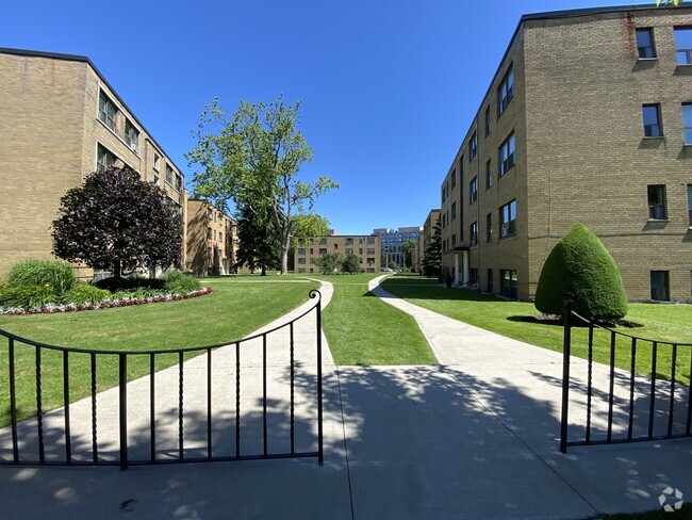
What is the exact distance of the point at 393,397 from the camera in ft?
13.0

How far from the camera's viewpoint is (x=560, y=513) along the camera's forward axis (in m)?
2.14

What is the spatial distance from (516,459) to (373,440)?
120 centimetres

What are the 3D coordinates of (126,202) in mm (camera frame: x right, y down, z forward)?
(-9000, -2332, 13547)

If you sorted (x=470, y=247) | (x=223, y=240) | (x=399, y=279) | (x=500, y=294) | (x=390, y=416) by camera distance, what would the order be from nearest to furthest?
1. (x=390, y=416)
2. (x=500, y=294)
3. (x=470, y=247)
4. (x=399, y=279)
5. (x=223, y=240)

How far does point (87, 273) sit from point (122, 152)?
8912mm

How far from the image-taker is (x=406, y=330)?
7.91 metres

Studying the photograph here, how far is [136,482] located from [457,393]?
3350 millimetres

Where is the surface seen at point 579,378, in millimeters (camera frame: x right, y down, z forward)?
(3241, 1647, 4590)

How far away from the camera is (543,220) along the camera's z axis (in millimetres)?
13711

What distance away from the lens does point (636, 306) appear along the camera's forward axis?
41.1 ft

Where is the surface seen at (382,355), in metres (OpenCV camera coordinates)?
(0.64, 1.67, 5.80)

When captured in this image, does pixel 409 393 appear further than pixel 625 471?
Yes

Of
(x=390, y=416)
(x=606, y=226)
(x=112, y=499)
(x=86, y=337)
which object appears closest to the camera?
(x=112, y=499)

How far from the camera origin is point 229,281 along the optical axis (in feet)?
91.7

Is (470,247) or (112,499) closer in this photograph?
(112,499)

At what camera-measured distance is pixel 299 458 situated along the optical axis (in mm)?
2730

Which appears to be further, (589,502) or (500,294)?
(500,294)

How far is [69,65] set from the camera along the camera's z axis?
16891 mm

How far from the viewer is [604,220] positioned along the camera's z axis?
13516 mm

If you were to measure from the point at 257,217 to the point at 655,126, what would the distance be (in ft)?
127

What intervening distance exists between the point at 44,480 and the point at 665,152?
771 inches

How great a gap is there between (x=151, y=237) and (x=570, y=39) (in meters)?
19.5
